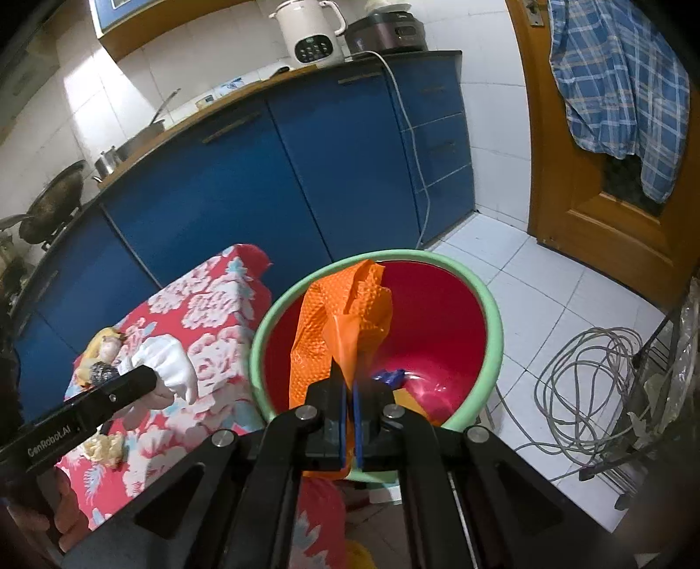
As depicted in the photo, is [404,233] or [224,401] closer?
[224,401]

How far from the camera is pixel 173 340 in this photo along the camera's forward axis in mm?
160

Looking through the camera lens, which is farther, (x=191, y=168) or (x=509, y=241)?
(x=509, y=241)

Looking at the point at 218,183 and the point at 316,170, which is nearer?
the point at 218,183

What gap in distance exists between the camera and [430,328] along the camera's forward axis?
0.36 m

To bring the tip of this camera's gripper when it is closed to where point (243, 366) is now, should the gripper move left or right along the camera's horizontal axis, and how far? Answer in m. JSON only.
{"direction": "left", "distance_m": 0.105}

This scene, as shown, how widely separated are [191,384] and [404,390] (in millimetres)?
349

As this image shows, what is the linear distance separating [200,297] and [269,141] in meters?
0.42

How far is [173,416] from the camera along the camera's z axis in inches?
8.52

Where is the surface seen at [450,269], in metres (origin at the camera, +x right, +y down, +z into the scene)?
(0.106, -0.021, 0.264)

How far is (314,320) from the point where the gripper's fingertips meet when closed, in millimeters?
30

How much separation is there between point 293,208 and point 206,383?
0.55 meters

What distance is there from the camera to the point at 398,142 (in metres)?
0.76

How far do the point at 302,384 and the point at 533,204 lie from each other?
108.1cm

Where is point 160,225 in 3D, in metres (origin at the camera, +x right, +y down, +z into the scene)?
(-0.443, -0.152, 0.509)

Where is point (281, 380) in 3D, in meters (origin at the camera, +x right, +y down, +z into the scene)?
(-0.074, 0.100, 0.280)

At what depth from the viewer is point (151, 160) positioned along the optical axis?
1.393 ft

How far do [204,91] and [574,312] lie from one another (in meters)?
1.57

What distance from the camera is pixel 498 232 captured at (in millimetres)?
1035

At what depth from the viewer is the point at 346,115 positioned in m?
0.62

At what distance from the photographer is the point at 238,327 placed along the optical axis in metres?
0.29

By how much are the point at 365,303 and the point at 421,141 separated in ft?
2.91

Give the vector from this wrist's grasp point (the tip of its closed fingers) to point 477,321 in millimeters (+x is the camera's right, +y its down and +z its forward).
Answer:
(121, -7, 104)

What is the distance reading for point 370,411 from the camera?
8.0 cm

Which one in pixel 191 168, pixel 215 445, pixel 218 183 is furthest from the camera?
pixel 218 183

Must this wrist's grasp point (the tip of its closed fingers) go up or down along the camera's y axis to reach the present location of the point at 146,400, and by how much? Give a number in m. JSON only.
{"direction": "down", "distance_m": 0.039}

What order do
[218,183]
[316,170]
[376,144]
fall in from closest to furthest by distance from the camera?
1. [218,183]
2. [316,170]
3. [376,144]
